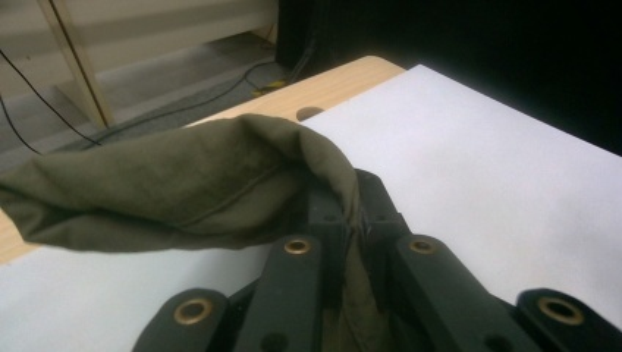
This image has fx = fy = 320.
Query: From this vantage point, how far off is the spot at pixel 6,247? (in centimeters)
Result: Measured from the camera, the spot at pixel 6,247 is 26.8 centimeters away.
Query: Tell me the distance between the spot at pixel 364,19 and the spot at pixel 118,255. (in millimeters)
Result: The real-world distance between the spot at pixel 364,19 and the spot at pixel 118,255 is approximately 1259 millimeters.
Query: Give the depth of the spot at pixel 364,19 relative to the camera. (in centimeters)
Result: Looking through the camera, the spot at pixel 364,19 is about 124.8 centimeters away.
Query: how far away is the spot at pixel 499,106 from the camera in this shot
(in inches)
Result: The depth of the spot at pixel 499,106 is 19.2 inches.
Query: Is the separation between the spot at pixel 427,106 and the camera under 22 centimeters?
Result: no
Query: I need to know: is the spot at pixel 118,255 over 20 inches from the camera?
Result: no
